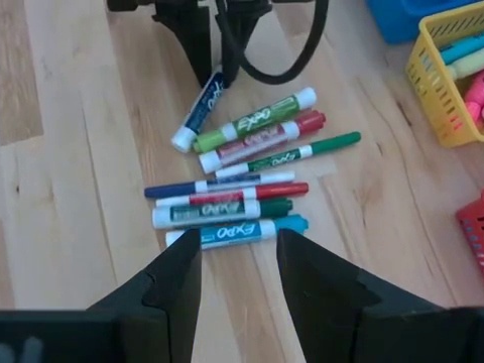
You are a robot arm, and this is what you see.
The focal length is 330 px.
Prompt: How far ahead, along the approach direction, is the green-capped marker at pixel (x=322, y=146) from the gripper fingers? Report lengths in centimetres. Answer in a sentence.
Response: The approach-axis offset between the TCP and the green-capped marker at pixel (x=322, y=146) is 19.3 cm.

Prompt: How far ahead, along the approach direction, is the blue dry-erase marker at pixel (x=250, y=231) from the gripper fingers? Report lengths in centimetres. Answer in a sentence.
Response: The approach-axis offset between the TCP and the blue dry-erase marker at pixel (x=250, y=231) is 15.1 cm.

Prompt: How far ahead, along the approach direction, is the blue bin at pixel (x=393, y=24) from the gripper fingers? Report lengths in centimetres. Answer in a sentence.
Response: The approach-axis offset between the TCP and the blue bin at pixel (x=393, y=24) is 24.4 cm.

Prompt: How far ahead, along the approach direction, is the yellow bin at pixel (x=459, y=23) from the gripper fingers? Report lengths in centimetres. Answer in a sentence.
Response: The approach-axis offset between the TCP and the yellow bin at pixel (x=459, y=23) is 21.4 cm.

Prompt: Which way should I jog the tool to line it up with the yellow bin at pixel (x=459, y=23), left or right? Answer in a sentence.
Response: Relative to my fingers, the yellow bin at pixel (x=459, y=23) is on my right.

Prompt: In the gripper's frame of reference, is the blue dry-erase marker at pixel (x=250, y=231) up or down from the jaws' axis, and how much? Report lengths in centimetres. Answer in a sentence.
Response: The up/down move of the end effector in its own frame that lines it up with the blue dry-erase marker at pixel (x=250, y=231) is 8.1 cm down.

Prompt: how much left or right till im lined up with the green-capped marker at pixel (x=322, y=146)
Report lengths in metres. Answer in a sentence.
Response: In the left-right direction, the green-capped marker at pixel (x=322, y=146) is displaced from the claw by 0.092 m right.

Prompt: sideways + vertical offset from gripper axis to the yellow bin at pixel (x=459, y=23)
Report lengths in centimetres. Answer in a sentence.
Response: In the gripper's own frame, pointing the fingers straight at the yellow bin at pixel (x=459, y=23) calls for a shift of 20.5 cm right and 8.6 cm up.

